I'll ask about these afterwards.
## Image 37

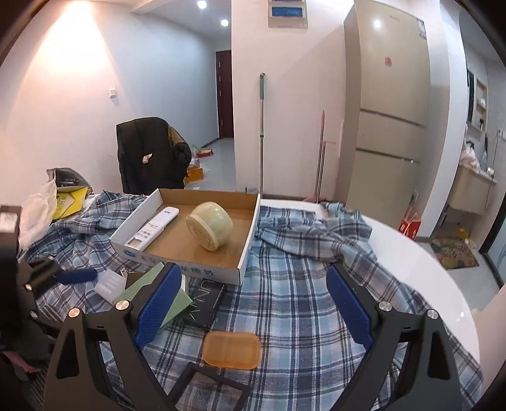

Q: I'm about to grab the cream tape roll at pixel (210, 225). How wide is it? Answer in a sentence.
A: From the image, the width of the cream tape roll at pixel (210, 225) is estimated at 6.1 cm.
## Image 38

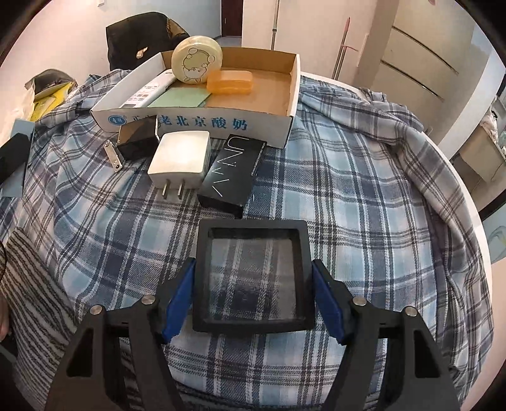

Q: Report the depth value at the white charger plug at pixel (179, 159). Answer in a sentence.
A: From where the picture was taken, the white charger plug at pixel (179, 159) is about 13.9 cm away.
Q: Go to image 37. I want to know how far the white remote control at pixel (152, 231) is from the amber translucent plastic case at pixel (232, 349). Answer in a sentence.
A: The distance of the white remote control at pixel (152, 231) from the amber translucent plastic case at pixel (232, 349) is about 25.3 cm.
